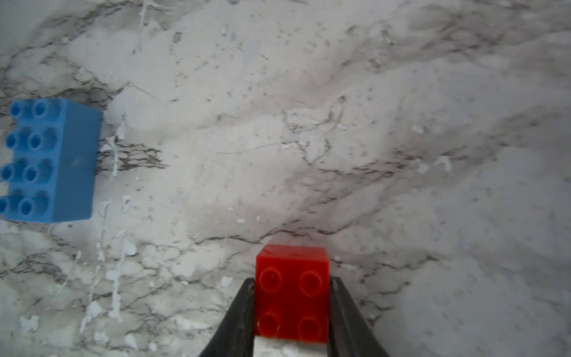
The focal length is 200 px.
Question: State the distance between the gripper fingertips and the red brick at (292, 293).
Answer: Roughly 1.5 centimetres

